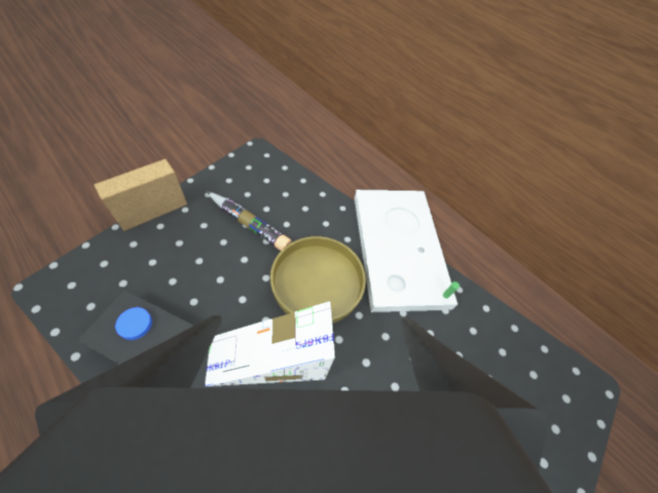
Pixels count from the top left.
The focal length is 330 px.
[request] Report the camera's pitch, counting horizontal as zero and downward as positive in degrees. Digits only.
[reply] 57
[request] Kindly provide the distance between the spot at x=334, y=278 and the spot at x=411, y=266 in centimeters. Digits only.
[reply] 8.6
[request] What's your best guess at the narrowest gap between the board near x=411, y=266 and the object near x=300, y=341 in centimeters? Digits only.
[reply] 5.7
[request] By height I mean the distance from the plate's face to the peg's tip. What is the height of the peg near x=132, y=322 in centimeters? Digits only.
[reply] 0.6
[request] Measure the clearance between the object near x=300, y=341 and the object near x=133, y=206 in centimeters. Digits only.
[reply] 16.2
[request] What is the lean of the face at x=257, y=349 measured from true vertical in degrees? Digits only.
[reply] 54
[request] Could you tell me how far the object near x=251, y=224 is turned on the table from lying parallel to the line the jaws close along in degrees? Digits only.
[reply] 35
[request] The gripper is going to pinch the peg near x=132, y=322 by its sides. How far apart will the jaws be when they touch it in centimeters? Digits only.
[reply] 2.7
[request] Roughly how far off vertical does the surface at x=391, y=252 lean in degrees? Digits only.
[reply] 90
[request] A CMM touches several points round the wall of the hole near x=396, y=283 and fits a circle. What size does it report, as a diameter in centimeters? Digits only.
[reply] 2.1
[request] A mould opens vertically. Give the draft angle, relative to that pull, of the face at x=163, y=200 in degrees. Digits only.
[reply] 0
